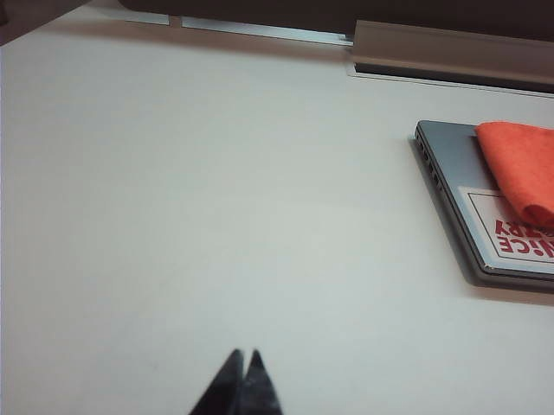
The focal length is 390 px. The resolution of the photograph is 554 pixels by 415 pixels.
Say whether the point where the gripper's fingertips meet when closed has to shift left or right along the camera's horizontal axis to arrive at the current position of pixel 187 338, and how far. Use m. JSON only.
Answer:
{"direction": "left", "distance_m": 0.047}

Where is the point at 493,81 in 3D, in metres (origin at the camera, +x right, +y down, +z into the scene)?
(0.341, -0.207, 0.644)

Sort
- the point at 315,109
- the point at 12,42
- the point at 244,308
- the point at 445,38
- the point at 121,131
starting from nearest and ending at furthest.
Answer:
the point at 244,308 < the point at 121,131 < the point at 315,109 < the point at 12,42 < the point at 445,38

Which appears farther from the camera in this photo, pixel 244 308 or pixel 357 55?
pixel 357 55

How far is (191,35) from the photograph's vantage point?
684 mm

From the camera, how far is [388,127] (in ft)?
1.552

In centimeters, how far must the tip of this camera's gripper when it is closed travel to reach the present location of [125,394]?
14.0

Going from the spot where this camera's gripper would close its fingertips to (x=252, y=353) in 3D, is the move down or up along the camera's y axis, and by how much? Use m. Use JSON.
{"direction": "down", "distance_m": 0.045}

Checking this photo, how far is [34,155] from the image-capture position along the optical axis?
36.0 cm

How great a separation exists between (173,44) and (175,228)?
1.472ft

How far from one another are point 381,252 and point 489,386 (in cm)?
11.1

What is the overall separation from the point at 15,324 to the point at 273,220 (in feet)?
0.594

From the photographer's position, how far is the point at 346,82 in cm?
57.7

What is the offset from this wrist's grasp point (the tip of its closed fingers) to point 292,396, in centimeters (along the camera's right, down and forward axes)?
(1.3, 6.1, 11.3)

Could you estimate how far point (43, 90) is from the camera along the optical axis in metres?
0.467

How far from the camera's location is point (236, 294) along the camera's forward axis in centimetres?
25.7

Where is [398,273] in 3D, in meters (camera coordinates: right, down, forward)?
(0.083, 0.047, 0.284)

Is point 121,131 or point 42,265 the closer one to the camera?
point 42,265

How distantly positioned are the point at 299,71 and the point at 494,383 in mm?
492

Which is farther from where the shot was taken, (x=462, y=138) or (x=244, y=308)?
(x=462, y=138)

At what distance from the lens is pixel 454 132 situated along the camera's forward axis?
42.6 centimetres

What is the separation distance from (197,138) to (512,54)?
0.570 meters

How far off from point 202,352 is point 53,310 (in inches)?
3.74

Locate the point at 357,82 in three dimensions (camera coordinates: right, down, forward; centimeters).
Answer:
(10.8, -18.6, 58.1)

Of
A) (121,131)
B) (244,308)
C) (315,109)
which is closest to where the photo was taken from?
(244,308)

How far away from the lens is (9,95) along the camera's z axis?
44.9 cm

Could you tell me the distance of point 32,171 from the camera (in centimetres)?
34.1
